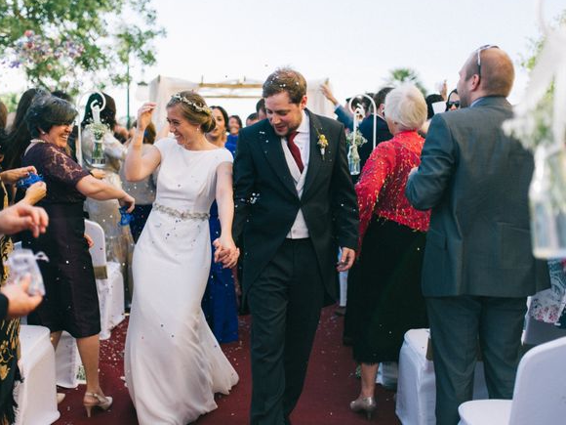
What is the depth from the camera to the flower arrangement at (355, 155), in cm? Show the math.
Opposite edges: (357, 129), (357, 175)
Physical size across the line of sight ≈ 35.6 cm
Size in pixels = 175 − 129 = 46 px
Focal length ≈ 610 px
Depth = focal length × physical size / size in pixels = 610 × 35.6 / 46 = 472.1 cm
